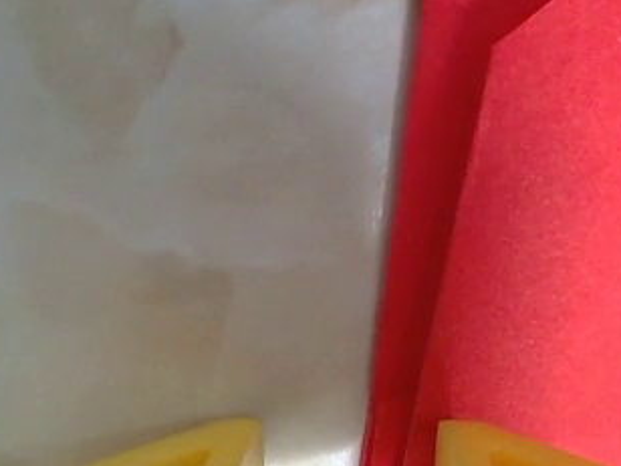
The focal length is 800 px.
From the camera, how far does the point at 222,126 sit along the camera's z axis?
7.6 cm

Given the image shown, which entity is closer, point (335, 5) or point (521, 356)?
point (335, 5)

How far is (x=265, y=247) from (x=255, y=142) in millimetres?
12

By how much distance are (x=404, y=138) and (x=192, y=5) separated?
2.6 centimetres

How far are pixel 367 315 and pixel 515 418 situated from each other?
28 millimetres

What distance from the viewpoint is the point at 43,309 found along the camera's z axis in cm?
7.9

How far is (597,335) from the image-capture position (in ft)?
0.34

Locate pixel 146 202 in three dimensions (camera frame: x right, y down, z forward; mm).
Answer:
(-16, -3, 77)

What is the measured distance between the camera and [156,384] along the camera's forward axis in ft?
0.28

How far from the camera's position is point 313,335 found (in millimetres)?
91

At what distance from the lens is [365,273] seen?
3.51 inches

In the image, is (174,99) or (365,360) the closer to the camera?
(174,99)

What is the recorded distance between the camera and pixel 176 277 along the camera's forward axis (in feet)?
0.27

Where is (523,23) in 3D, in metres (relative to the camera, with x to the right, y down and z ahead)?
(0.022, -0.022, 0.080)

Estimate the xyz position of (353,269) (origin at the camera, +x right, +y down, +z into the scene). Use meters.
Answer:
(0.005, 0.004, 0.089)

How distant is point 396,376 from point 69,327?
0.04 m

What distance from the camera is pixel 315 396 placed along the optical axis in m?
0.10

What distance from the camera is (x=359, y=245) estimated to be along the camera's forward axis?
87 millimetres

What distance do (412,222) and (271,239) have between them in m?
0.02
